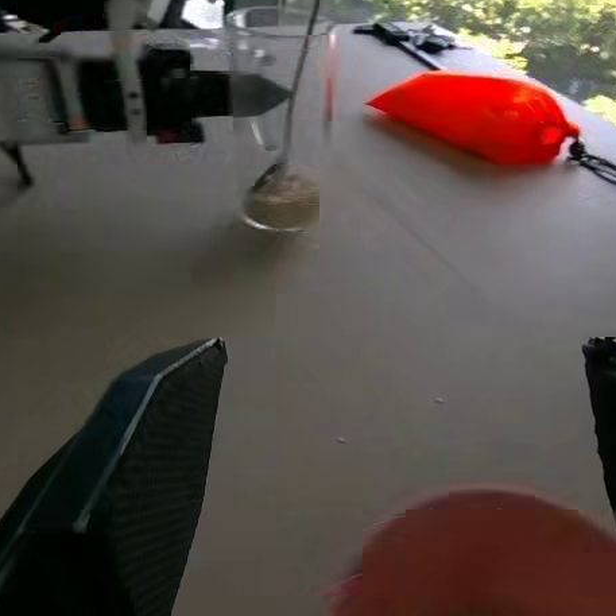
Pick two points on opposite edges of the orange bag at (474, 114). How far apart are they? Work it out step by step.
Real size ≈ 7.4 cm
Opposite edges: (461, 147), (491, 77)
Size in the image = √((491 − 461)² + (147 − 77)²) = 76 px
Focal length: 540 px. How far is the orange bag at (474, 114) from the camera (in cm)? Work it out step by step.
Distance from the camera = focal length × real size ÷ size in the image = 540 × 7.4 ÷ 76 = 52.6 cm
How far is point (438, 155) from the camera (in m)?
0.55
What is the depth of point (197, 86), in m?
0.35
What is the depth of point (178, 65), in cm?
34.5
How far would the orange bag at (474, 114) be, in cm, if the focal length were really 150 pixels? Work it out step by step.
Distance from the camera = focal length × real size ÷ size in the image = 150 × 7.4 ÷ 76 = 14.6 cm
